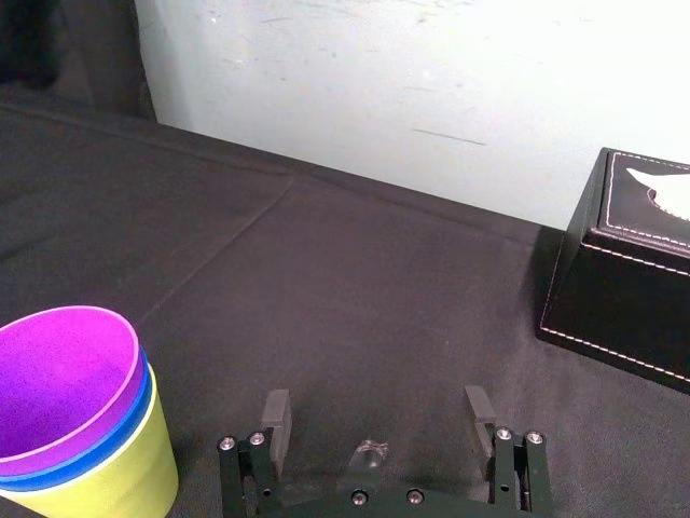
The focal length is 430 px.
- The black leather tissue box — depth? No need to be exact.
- Approx. 0.25 meters
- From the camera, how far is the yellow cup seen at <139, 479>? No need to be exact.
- Approx. 0.17 meters
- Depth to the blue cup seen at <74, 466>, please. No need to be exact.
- Approx. 0.14 meters
